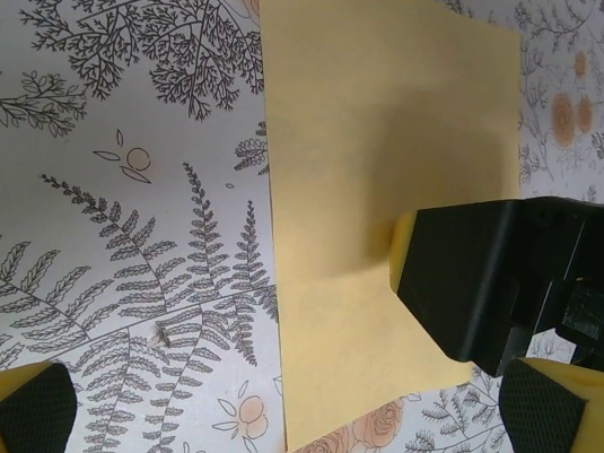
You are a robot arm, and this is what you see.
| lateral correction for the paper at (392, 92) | Right |
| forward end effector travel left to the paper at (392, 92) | 6 inches |
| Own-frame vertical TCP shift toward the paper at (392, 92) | Up |
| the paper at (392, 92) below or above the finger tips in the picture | Above |
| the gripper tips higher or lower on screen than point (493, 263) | Lower |
